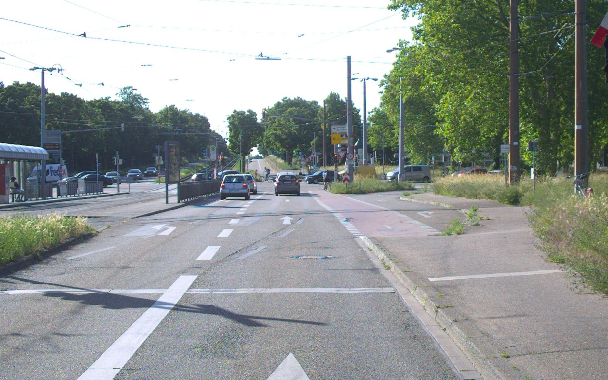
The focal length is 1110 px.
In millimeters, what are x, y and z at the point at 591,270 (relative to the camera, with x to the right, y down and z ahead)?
(3070, 851, 11918)

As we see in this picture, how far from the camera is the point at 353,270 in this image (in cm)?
1651

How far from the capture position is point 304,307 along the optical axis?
12.2 meters

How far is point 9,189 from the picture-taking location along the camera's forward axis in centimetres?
5553

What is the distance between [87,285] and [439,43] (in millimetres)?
41131

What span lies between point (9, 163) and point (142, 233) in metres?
31.7

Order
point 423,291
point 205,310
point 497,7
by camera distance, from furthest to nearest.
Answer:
point 497,7
point 423,291
point 205,310

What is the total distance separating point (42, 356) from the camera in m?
8.97

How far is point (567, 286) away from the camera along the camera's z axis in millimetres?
12219

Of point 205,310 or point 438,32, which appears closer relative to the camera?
point 205,310

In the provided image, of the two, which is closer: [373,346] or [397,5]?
[373,346]

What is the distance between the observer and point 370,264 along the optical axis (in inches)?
693

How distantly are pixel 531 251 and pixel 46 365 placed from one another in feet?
33.4

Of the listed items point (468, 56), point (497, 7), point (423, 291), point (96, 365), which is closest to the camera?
point (96, 365)

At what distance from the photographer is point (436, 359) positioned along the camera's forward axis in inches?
352

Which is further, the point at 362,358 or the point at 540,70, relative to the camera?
the point at 540,70

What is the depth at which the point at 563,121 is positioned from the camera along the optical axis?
54.9m

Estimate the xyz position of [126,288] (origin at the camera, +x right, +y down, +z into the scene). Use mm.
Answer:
(-2278, 1249, 14304)

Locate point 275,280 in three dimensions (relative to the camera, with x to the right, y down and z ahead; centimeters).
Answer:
(-38, 122, 1501)

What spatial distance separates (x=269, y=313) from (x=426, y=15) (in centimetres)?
5174

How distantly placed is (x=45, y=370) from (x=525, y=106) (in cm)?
4489

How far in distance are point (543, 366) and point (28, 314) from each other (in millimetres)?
5957

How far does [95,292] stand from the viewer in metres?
13.6
